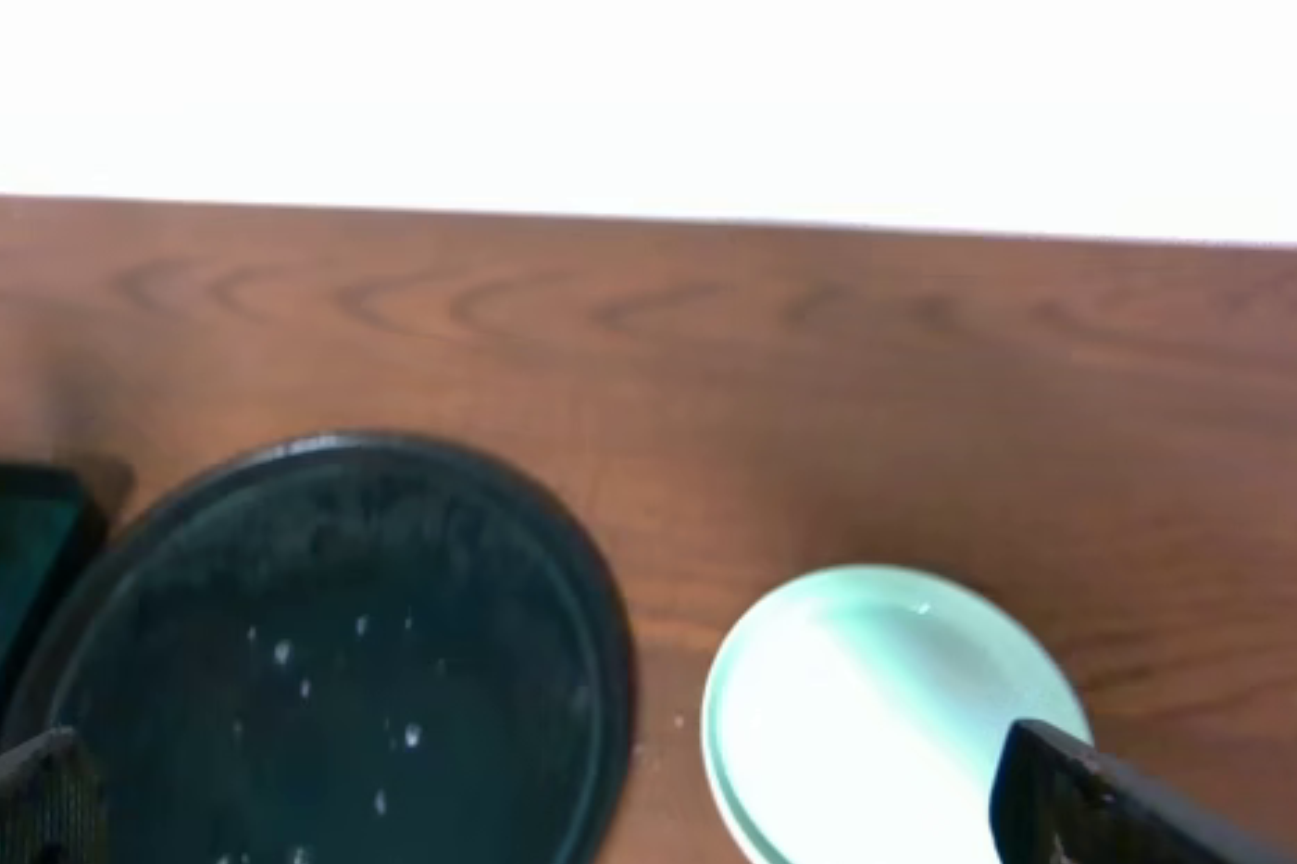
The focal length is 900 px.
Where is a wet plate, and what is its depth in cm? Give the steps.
Position in the image: (331, 668)
Opposite edges: (18, 704), (629, 704)
Apparent span = 629 - 18 = 611 px
True span ≈ 36.4 cm
Distance from the camera = focal length × true span / apparent span = 900 × 36.4 / 611 = 53.6 cm
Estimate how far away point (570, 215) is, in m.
0.710
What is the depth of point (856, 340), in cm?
61.3
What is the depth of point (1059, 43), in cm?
52.1
